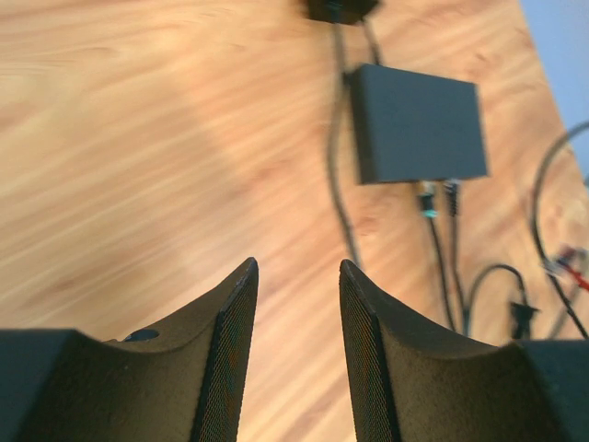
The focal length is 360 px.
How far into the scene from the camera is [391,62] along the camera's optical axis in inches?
13.83

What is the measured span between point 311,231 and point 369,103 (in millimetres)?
116

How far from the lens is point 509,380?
3.6 centimetres

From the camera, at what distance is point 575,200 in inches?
20.54

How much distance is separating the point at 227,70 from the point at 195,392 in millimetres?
246

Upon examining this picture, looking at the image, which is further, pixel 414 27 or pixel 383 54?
pixel 414 27

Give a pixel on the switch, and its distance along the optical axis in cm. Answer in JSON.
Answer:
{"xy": [418, 123], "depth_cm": 32.4}

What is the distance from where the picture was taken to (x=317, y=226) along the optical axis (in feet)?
0.95

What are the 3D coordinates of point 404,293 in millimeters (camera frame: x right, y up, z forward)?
(95, -64, 330)

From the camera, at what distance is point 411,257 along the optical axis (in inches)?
13.36

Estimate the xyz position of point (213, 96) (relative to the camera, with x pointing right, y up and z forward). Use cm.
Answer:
(-6.2, 9.1, 25.4)

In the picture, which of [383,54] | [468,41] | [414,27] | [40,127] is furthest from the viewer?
[468,41]

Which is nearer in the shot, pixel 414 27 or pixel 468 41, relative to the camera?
pixel 414 27

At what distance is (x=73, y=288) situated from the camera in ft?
0.66

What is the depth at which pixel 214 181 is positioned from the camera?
249 millimetres

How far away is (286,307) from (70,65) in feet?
0.69

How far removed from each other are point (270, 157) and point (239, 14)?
0.367 feet

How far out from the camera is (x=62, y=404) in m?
0.03
